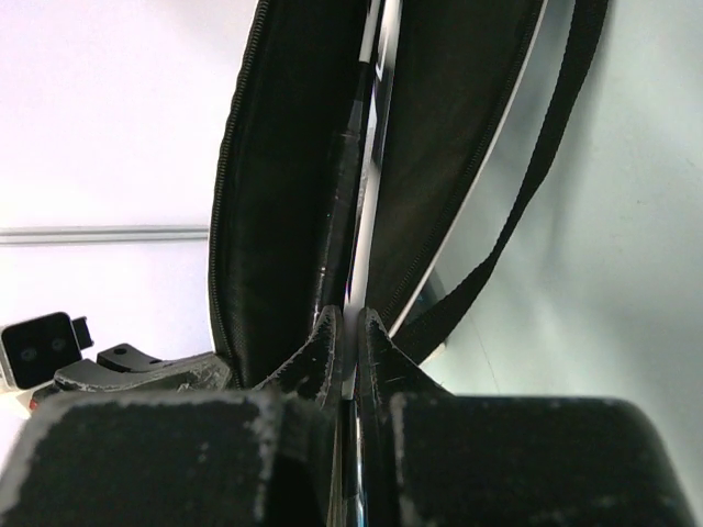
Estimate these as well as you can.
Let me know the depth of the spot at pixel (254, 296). 20.4 cm
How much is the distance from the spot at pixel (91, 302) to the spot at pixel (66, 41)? 53.5 cm
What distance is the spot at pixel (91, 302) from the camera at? 91.1 cm
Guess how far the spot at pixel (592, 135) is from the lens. 23.4 cm
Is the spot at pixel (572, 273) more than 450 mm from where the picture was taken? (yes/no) no
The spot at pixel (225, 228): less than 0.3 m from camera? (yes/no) yes
